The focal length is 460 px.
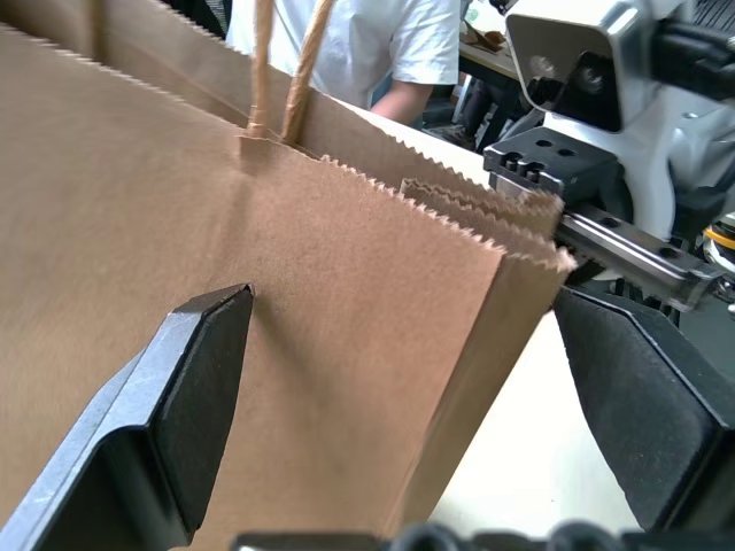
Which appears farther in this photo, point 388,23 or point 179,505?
point 388,23

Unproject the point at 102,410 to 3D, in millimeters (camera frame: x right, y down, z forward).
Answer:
(-36, 19, 62)

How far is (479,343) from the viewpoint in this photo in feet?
0.297

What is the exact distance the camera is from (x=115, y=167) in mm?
106

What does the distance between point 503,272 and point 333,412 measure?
5.0 centimetres

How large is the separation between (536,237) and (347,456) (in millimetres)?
68

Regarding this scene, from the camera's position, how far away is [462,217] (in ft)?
0.332

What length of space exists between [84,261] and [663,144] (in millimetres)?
182

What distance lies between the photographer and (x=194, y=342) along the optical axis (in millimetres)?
73

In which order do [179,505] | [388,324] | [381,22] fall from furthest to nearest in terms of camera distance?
[381,22] → [388,324] → [179,505]

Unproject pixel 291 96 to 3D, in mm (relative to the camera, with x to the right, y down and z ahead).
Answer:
(-19, -44, 110)

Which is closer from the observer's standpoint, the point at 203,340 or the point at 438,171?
the point at 203,340

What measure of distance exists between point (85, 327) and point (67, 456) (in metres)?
0.066

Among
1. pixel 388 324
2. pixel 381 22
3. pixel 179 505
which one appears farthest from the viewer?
pixel 381 22

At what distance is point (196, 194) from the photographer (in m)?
0.107

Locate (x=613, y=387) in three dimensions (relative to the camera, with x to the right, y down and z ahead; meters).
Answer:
(0.044, 0.020, 0.080)

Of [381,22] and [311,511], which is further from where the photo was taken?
[381,22]

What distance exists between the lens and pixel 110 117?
4.09 inches

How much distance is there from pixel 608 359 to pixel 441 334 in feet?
0.100

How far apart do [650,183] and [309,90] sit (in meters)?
0.128

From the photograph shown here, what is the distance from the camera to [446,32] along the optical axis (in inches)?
34.30

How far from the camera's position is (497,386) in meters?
0.105

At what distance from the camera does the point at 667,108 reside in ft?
0.478
